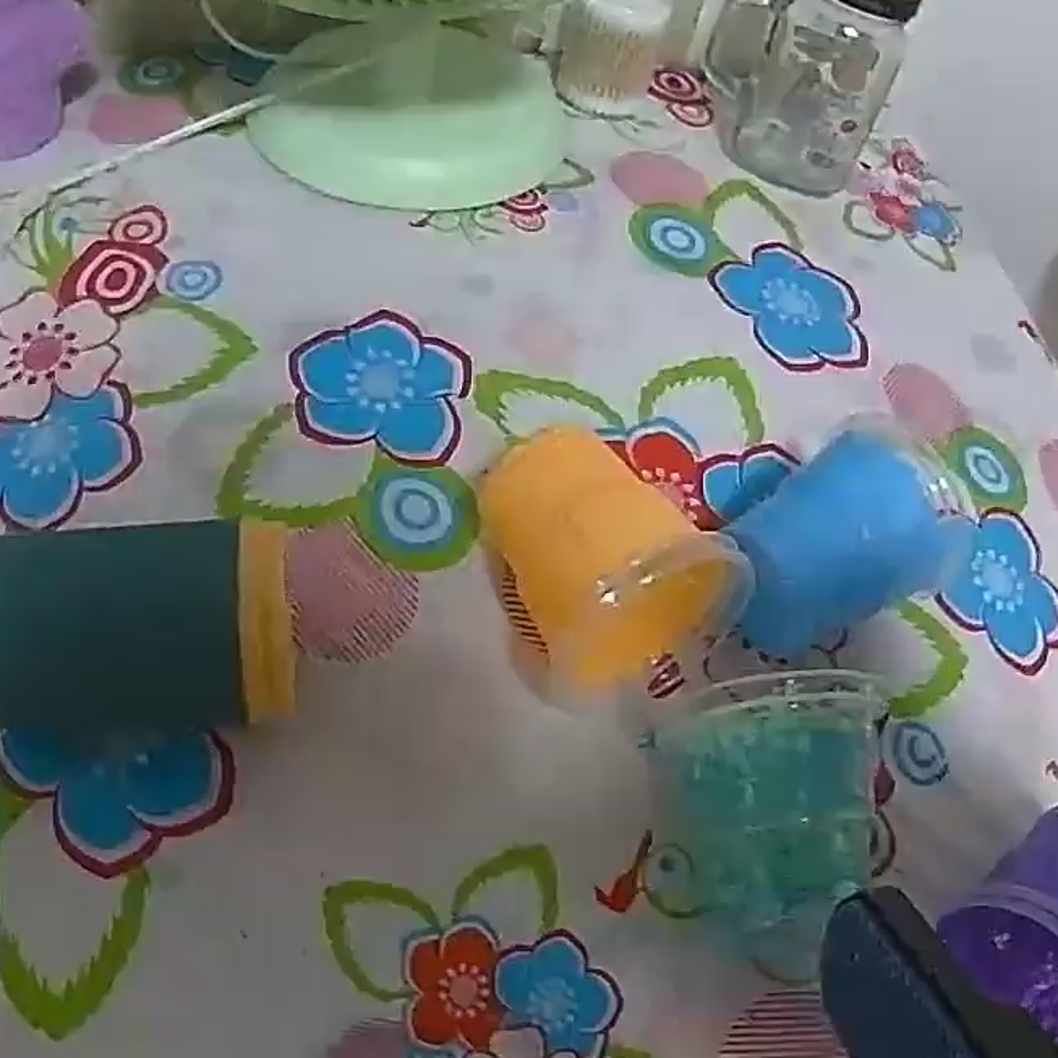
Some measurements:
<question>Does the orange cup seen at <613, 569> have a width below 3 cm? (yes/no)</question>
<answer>no</answer>
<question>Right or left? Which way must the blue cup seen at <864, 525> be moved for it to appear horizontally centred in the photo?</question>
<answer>left</answer>
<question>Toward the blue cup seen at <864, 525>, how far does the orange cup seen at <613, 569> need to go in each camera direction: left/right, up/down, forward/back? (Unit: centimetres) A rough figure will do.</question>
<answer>right: 10 cm; up: 2 cm; forward: 3 cm</answer>
